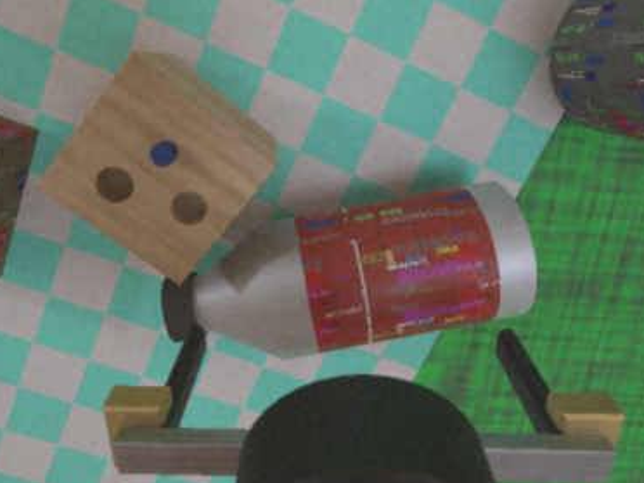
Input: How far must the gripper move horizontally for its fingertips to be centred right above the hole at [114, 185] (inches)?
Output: 4 inches
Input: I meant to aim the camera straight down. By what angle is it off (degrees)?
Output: 22 degrees
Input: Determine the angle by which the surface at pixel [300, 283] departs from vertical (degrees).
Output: 63 degrees
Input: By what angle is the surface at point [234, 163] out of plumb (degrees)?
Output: 90 degrees
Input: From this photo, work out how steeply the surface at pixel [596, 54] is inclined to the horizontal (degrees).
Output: 90 degrees
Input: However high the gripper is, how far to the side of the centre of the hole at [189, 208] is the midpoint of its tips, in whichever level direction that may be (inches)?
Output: 3 inches
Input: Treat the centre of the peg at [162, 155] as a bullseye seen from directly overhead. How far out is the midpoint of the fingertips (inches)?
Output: 4 inches
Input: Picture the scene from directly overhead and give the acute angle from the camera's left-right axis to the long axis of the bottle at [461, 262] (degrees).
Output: 9 degrees
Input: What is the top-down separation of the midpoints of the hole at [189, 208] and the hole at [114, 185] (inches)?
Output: 1 inch
